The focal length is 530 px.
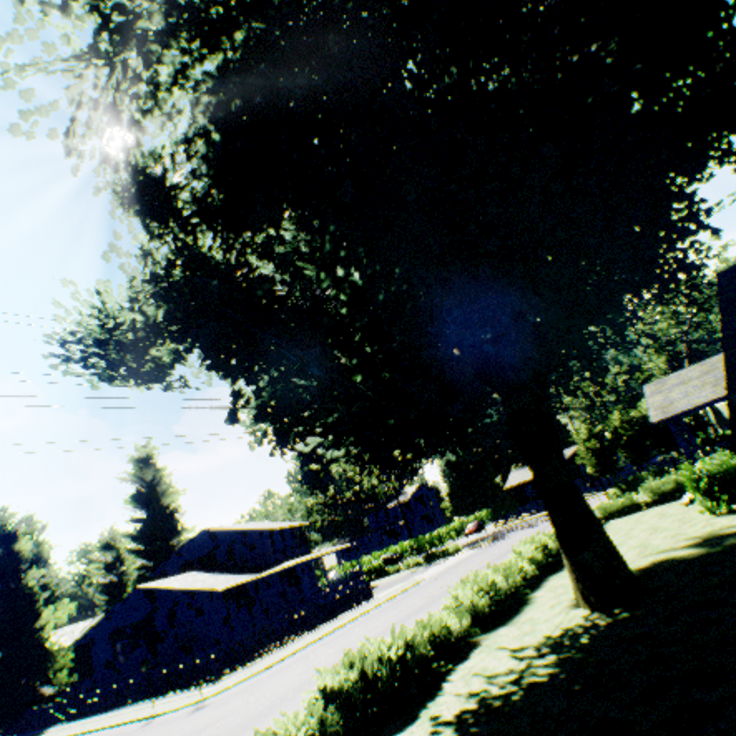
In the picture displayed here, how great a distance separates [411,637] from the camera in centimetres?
1481

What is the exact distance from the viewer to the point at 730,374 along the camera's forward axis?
15.9 ft

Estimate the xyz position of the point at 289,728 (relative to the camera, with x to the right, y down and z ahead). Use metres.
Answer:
(-1.59, 7.37, 11.12)

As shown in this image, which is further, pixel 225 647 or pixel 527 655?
pixel 225 647

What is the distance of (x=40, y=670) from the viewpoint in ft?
125

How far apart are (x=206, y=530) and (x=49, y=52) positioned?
46.1 meters

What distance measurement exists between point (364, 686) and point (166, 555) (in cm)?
6096

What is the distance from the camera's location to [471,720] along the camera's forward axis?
1091 centimetres

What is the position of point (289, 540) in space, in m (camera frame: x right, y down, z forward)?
(-7.85, 17.39, 54.23)

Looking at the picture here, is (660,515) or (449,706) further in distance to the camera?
(660,515)

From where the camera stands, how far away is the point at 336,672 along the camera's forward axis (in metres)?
13.5

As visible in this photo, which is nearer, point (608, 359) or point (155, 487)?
point (608, 359)

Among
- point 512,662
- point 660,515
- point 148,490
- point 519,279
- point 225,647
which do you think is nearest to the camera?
point 519,279

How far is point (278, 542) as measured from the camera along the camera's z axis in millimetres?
51657

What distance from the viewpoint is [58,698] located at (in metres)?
41.6

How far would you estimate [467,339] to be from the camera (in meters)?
12.3

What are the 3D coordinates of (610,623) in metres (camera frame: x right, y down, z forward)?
(6.16, 6.48, 13.62)

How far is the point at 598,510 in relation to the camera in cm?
3510

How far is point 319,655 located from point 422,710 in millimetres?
13926

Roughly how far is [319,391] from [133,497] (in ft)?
193

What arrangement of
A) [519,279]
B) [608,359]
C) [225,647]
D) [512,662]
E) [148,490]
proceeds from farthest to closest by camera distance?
[148,490] → [225,647] → [608,359] → [512,662] → [519,279]

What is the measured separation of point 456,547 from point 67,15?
2084 inches

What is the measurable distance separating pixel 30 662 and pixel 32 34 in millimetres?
43558
